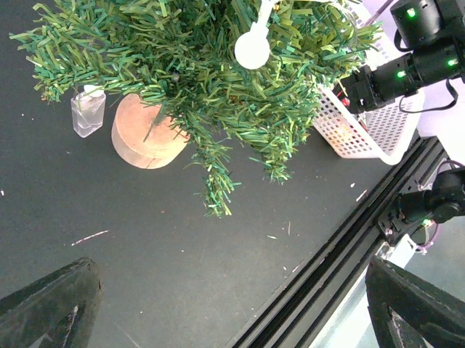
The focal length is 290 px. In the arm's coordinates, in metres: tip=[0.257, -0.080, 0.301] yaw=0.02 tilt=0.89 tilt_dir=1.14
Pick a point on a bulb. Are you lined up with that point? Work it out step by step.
Bulb: at (252, 45)
Going straight down, the gripper lands at: (123, 272)
Error right in the picture ≈ 0.005 m
Error up in the picture ≈ 0.095 m
Picture right, in the arm's axes = (cos(yaw), sin(yaw)) = (cos(0.02), sin(0.02)) = (1.000, 0.020)
Picture up, in the arm's axes = (-sin(yaw), cos(yaw)) = (-0.020, 1.000)
Move = error right * picture right + error up * picture up = 0.005 * (1.000, 0.020) + 0.095 * (-0.020, 1.000) = (0.003, 0.095) m
Target = tip + move = (0.257, -0.080) + (0.003, 0.095) = (0.260, 0.015) m
Length of the move = sqrt(0.003^2 + 0.095^2) = 0.095 m
Lined up (within 0.02 m)? 0.095 >= 0.02, so no
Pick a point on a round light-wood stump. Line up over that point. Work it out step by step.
Round light-wood stump: at (152, 154)
Going straight down, the gripper lands at: (123, 272)
Error right in the picture ≈ 0.012 m
Error up in the picture ≈ 0.138 m
Picture right, in the arm's axes = (cos(yaw), sin(yaw)) = (cos(0.02), sin(0.02)) = (1.000, 0.020)
Picture up, in the arm's axes = (-sin(yaw), cos(yaw)) = (-0.020, 1.000)
Move = error right * picture right + error up * picture up = 0.012 * (1.000, 0.020) + 0.138 * (-0.020, 1.000) = (0.009, 0.138) m
Target = tip + move = (0.257, -0.080) + (0.009, 0.138) = (0.266, 0.058) m
Length of the move = sqrt(0.009^2 + 0.138^2) = 0.138 m
Already lined up (within 0.02 m)? 0.138 >= 0.02, so no
